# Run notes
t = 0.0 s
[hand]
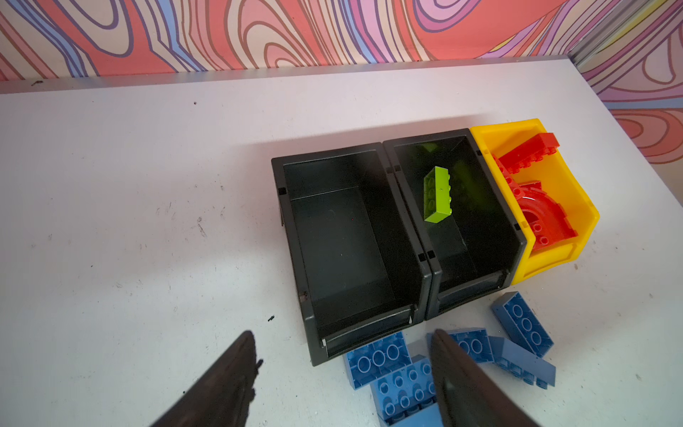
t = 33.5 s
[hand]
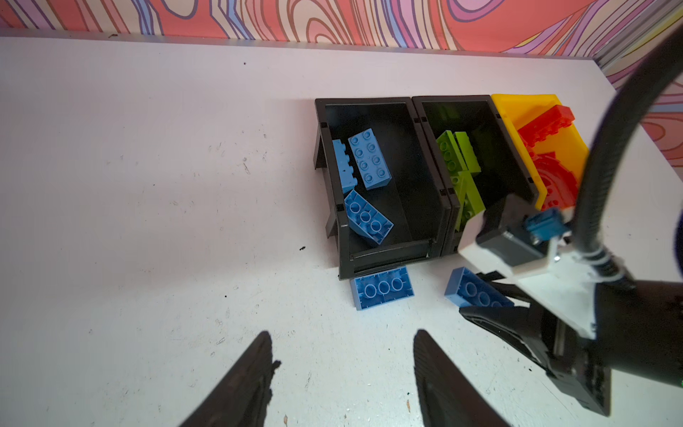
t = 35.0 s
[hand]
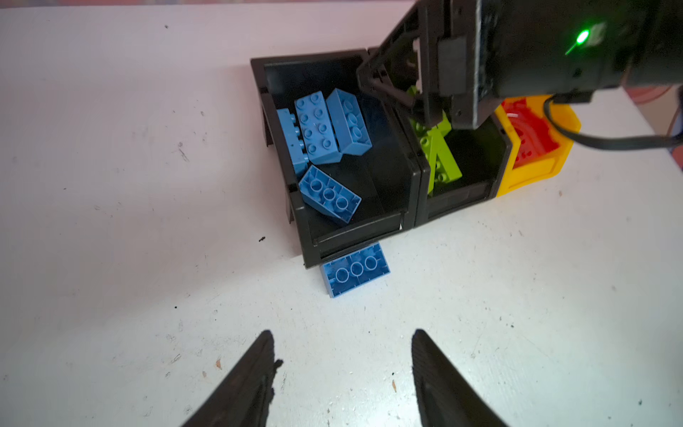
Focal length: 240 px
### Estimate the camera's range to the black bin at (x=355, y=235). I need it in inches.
around 8.9 in

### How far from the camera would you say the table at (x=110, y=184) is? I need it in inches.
around 9.2 in

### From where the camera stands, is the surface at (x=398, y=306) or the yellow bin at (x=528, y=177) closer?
the surface at (x=398, y=306)

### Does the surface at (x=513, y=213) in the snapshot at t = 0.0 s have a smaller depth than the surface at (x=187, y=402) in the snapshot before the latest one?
no

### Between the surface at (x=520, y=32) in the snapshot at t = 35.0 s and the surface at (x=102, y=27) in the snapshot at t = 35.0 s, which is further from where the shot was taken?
the surface at (x=102, y=27) in the snapshot at t = 35.0 s

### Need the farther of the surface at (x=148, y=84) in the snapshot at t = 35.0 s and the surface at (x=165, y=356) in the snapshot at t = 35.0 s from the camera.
the surface at (x=148, y=84) in the snapshot at t = 35.0 s

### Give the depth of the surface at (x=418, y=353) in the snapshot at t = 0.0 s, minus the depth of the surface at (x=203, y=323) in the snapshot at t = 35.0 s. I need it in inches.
2.1 in

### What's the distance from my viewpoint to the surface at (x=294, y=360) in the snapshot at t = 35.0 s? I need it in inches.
around 8.8 in

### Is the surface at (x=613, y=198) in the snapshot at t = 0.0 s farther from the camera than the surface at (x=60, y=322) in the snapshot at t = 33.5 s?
yes

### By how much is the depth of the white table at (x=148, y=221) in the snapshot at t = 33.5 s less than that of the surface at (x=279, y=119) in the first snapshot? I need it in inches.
3.3 in

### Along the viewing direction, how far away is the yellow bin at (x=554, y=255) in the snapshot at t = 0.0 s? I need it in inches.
around 11.9 in

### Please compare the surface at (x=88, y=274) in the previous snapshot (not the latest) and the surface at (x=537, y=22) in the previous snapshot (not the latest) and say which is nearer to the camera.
the surface at (x=88, y=274) in the previous snapshot (not the latest)

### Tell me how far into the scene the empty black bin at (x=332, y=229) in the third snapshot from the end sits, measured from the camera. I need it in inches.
around 11.7 in

